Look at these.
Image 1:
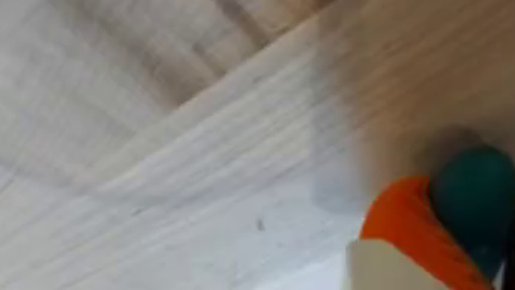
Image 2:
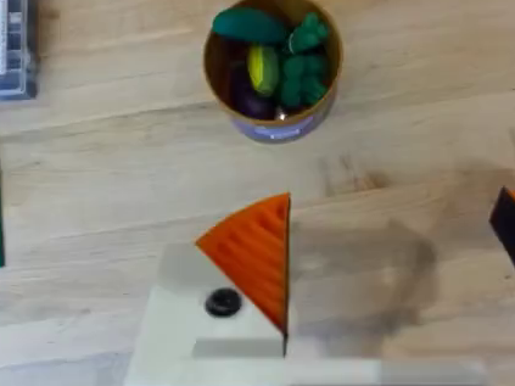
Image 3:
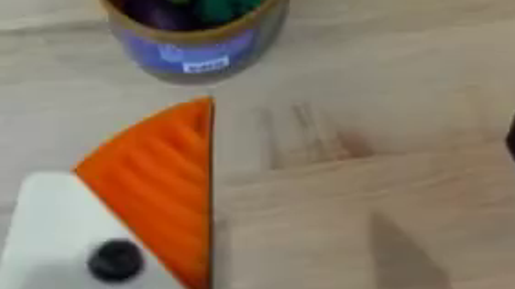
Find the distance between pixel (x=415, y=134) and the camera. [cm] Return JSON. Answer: {"value_cm": 42.9}
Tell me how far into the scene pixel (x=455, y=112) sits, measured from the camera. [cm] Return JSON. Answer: {"value_cm": 43.1}
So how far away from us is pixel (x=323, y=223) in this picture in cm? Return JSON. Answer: {"value_cm": 42.1}
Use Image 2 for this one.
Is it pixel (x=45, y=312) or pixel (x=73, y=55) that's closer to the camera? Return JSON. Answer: {"value": "pixel (x=45, y=312)"}
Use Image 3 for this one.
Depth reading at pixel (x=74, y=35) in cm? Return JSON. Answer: {"value_cm": 43.9}
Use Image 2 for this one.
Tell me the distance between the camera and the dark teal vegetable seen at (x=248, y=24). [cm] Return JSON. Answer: {"value_cm": 40.7}
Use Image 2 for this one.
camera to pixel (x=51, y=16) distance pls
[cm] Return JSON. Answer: {"value_cm": 51.4}
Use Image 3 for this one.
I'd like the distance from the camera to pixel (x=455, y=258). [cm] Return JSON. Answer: {"value_cm": 42.0}
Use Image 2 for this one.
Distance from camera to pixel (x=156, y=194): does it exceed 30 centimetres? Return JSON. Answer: {"value": true}
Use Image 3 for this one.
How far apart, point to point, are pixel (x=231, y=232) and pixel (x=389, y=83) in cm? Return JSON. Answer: {"value_cm": 13.9}
